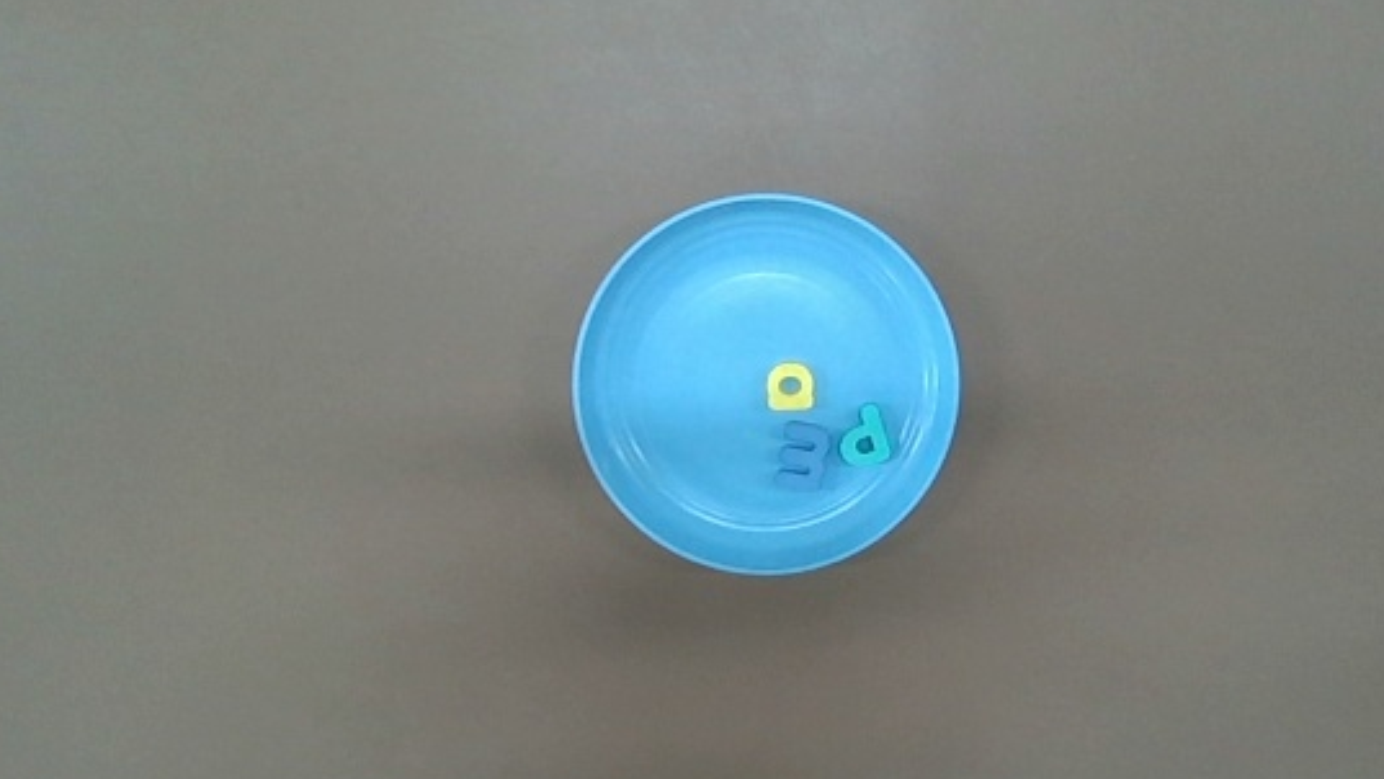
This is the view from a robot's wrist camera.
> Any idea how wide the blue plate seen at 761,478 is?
19.5 centimetres
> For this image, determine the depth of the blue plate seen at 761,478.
53.8 centimetres
